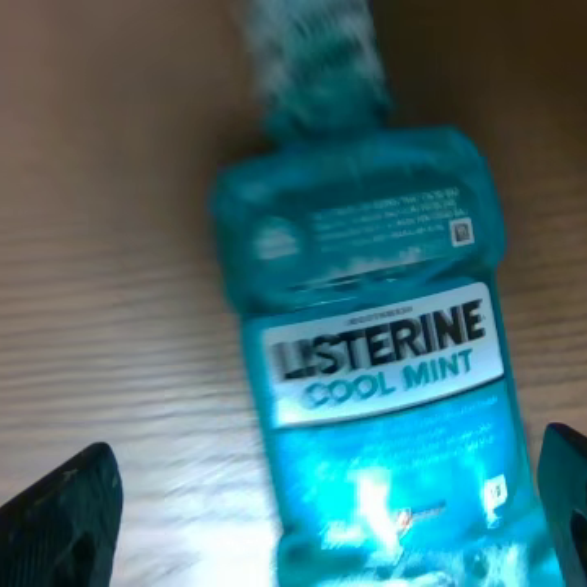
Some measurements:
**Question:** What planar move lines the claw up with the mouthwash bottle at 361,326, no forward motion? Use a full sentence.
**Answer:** Relative to where the gripper currently aims, the mouthwash bottle at 361,326 lies 1.1 cm right and 1.0 cm up.

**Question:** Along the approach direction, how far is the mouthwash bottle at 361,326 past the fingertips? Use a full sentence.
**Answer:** Only counting the approach direction, the mouthwash bottle at 361,326 is forward of the fingertip plane by 4.2 cm.

